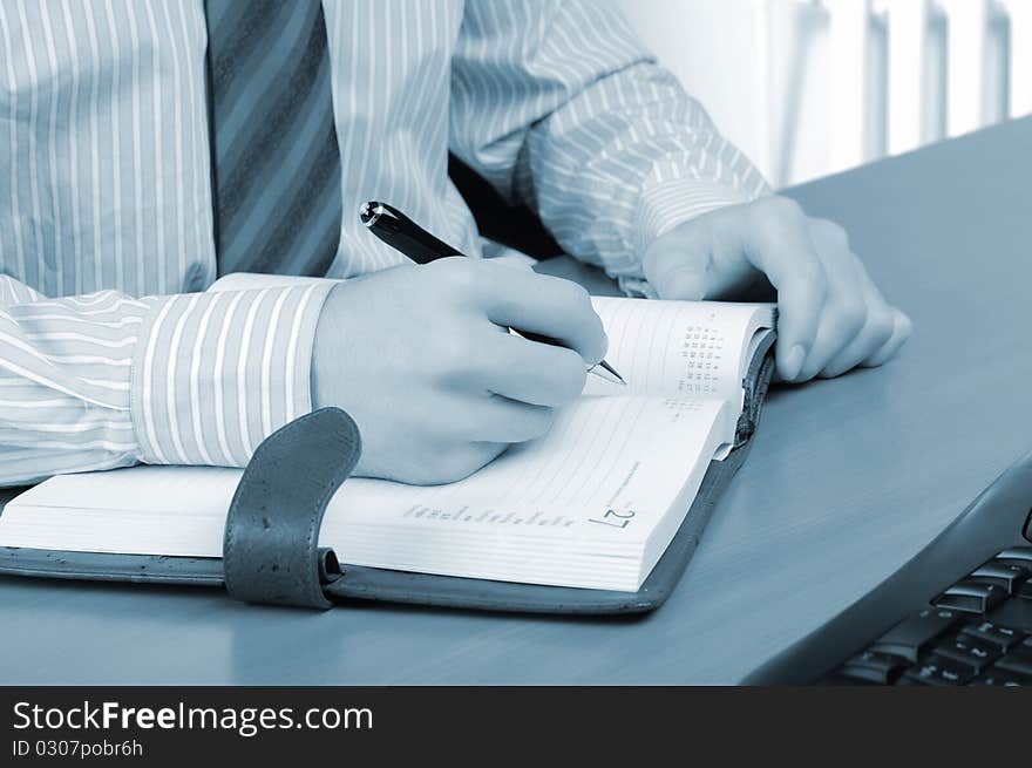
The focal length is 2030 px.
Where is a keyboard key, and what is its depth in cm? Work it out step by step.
Pixel: (916, 633)
Edges: (877, 652), (957, 612)
Apparent size = sqrt((957 - 877)**2 + (652 - 612)**2) = 89 px
True size ~ 2.5 cm
Depth = focal length * true size / apparent size = 2030 * 2.5 / 89 = 57.0 cm
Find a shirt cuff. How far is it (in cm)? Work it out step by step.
Pixel: (222, 372)
Edges: (140, 444), (332, 280)
Apparent size = sqrt((332 - 140)**2 + (444 - 280)**2) = 253 px
True size ~ 9.0 cm
Depth = focal length * true size / apparent size = 2030 * 9.0 / 253 = 72.2 cm
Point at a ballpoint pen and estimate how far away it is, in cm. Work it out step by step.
Pixel: (441, 250)
Edges: (364, 205), (624, 384)
Apparent size = sqrt((624 - 364)**2 + (384 - 205)**2) = 316 px
True size ~ 11.7 cm
Depth = focal length * true size / apparent size = 2030 * 11.7 / 316 = 75.2 cm
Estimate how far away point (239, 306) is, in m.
0.735
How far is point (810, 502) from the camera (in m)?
0.701
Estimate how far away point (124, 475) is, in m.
0.717
